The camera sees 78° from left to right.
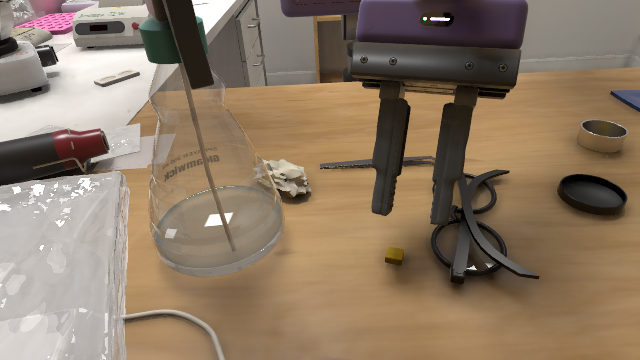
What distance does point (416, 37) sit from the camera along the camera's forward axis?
23.2cm

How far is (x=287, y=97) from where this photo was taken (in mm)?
546

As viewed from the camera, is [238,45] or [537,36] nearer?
[238,45]

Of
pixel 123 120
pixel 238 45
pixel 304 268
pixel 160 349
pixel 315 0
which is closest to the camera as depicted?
pixel 160 349

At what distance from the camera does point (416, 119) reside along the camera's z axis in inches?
18.53

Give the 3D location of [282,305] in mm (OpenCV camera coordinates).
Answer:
(-24, 81, 257)

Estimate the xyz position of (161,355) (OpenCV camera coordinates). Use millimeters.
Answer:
(-93, 103, 231)

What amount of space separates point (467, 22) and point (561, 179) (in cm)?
19.3

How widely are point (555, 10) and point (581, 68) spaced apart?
0.456 metres

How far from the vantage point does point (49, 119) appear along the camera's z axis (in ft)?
1.716

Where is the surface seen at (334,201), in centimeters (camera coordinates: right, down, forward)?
(1.3, 1.9, 34.6)

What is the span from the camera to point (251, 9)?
1.637m

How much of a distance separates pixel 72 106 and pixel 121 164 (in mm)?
218

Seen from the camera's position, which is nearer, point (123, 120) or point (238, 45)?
point (123, 120)

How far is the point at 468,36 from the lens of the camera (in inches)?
8.79

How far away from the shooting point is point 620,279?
0.856ft

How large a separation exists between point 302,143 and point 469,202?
7.58 inches

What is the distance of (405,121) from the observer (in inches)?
10.54

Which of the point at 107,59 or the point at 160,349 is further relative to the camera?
the point at 107,59

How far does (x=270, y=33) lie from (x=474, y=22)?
2425 millimetres

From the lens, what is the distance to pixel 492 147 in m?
0.409

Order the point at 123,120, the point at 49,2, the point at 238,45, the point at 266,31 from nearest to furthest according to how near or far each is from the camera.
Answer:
1. the point at 123,120
2. the point at 49,2
3. the point at 238,45
4. the point at 266,31

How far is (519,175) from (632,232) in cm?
9.5
